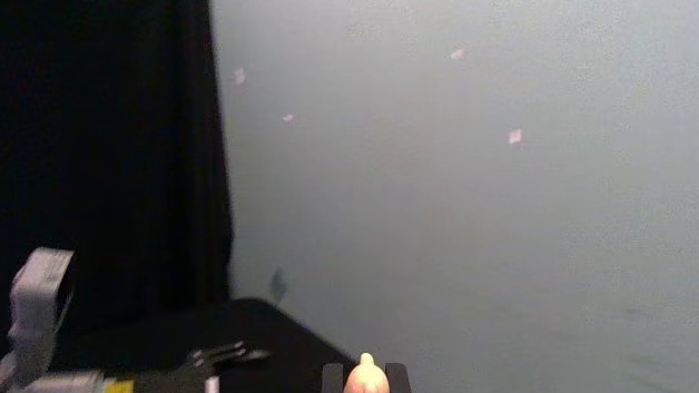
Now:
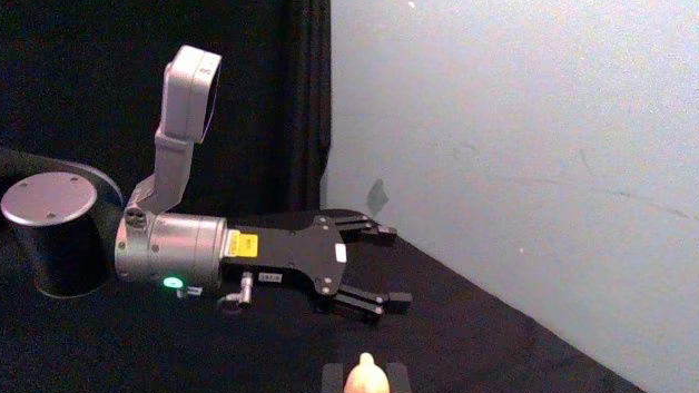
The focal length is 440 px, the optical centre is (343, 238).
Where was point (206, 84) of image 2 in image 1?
[52, 290]
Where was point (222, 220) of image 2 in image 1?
[95, 374]
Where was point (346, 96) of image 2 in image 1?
[243, 191]
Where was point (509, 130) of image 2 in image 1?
[376, 234]
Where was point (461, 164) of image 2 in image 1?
[343, 260]
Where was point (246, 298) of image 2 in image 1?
out of view
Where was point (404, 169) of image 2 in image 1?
[298, 262]
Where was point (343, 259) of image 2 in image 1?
out of view
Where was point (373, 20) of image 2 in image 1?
[259, 127]
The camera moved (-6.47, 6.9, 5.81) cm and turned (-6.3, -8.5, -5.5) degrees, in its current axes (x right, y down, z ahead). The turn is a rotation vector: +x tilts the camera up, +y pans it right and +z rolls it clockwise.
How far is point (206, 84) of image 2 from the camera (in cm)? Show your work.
Same point in image 1: (52, 290)
Lens distortion: small
Without the rotation = (52, 290) rotated by (6.3, 8.5, 5.5) degrees = (138, 216)
Shift in y = 216 - 84 = 132 px
Pixels from centre = 216 - 238 = -22 px
Depth = (focal length * move down - pixels from centre * move ahead) / shift = (440 * 6.9 - (-22) * 5.81) / 132 = (3036 - (-127.82)) / 132 = 3163.82 / 132 = 24.0 cm
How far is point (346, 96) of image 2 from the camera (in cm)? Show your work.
Same point in image 1: (243, 191)
Lens distortion: small
Without the rotation = (243, 191) rotated by (6.3, 8.5, 5.5) degrees = (316, 137)
Shift in y = 137 - 96 = 41 px
Pixels from centre = 137 - 238 = -101 px
Depth = (focal length * move down - pixels from centre * move ahead) / shift = (440 * 6.9 - (-101) * 5.81) / 41 = (3036 - (-586.81)) / 41 = 3622.81 / 41 = 88.4 cm
